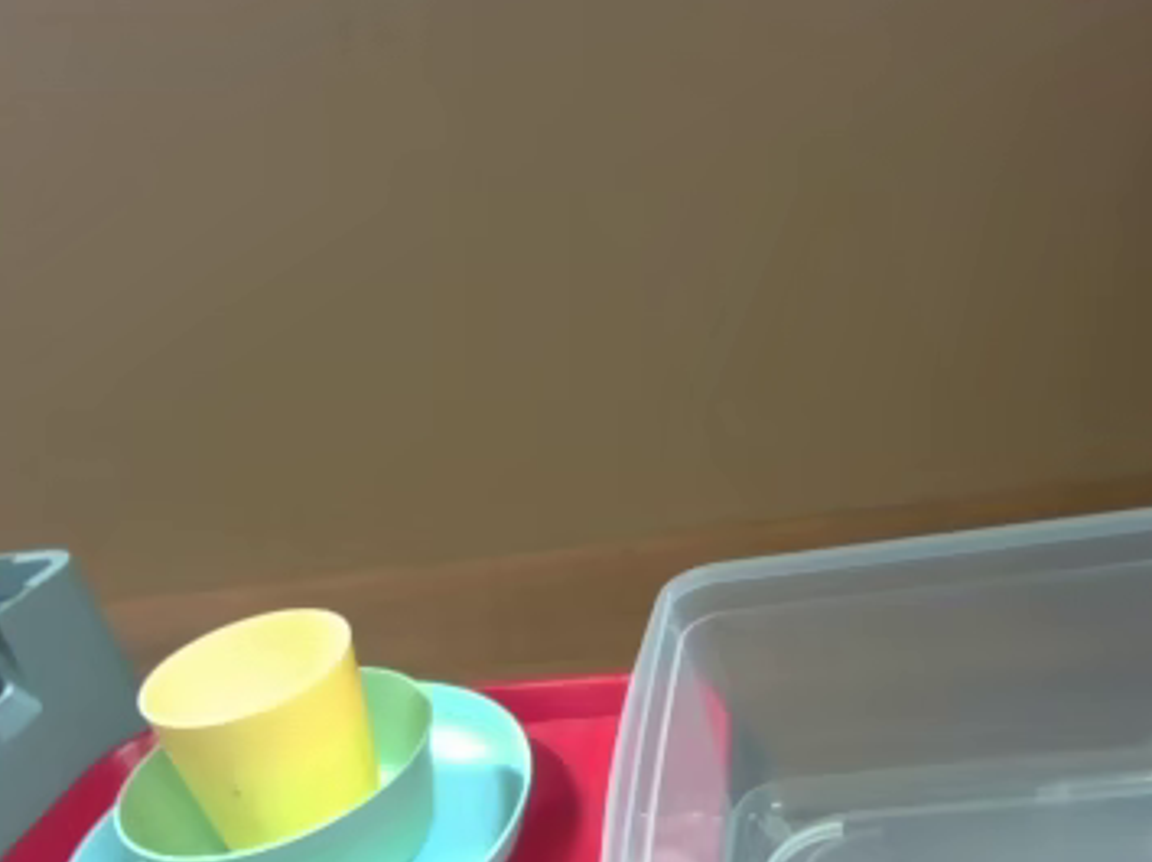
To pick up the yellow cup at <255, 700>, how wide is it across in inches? 2.6 inches.
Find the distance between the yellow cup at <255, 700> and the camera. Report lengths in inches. 13.9 inches.
